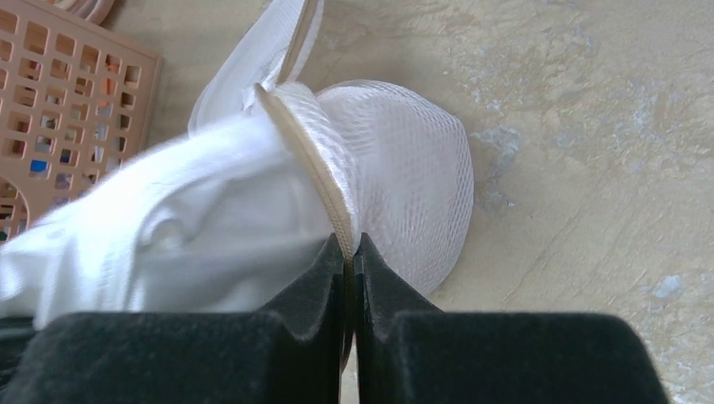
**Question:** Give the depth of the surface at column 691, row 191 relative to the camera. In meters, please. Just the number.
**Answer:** 0.228

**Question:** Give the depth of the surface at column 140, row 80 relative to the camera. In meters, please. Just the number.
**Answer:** 0.389

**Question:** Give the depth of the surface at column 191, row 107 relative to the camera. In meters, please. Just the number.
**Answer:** 0.385

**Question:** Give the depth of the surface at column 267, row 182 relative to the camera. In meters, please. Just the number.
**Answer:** 0.138

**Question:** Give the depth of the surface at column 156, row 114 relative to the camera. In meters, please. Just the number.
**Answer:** 0.403

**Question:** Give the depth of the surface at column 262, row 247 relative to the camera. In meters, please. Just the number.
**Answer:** 0.139

